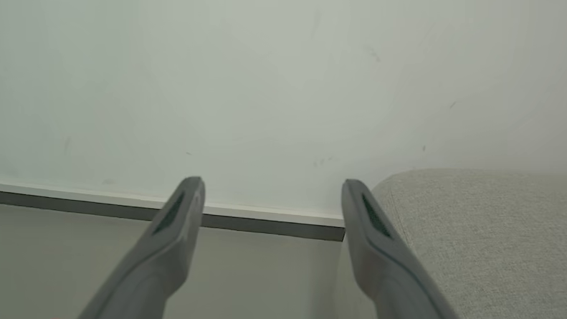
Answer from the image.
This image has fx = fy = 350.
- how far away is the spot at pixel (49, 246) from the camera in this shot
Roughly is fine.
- 75 cm.
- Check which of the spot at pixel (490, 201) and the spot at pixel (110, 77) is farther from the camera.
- The spot at pixel (110, 77).
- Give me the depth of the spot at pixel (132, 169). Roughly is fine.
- 79 cm.
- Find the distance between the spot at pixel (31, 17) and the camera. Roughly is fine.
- 64 cm.
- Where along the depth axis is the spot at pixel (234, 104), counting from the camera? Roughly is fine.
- 69 cm.
